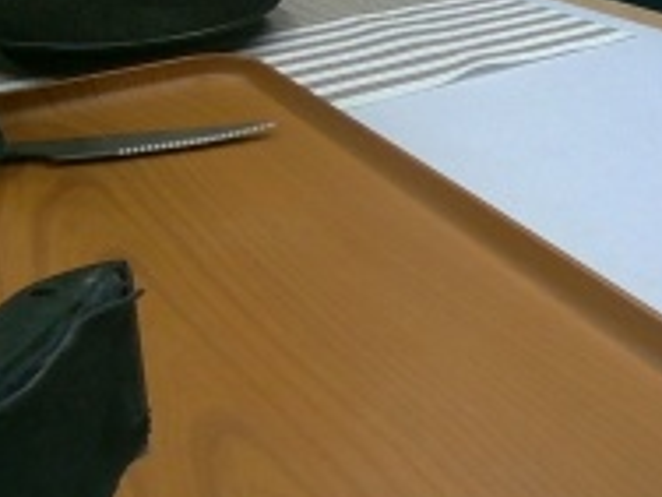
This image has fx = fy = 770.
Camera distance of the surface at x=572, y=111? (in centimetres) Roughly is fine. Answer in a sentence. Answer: The distance from the camera to the surface at x=572, y=111 is 39 centimetres.
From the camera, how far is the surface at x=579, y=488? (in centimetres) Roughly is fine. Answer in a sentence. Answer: The depth of the surface at x=579, y=488 is 18 centimetres.
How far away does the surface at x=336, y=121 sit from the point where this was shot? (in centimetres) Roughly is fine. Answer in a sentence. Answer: The camera is separated from the surface at x=336, y=121 by 36 centimetres.
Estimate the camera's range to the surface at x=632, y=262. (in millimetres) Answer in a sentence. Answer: Looking through the camera, the surface at x=632, y=262 is about 271 millimetres away.
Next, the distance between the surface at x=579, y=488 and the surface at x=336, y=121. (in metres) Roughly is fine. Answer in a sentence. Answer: The vector from the surface at x=579, y=488 to the surface at x=336, y=121 has a length of 0.22 metres.
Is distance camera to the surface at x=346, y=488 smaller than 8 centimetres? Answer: Nope
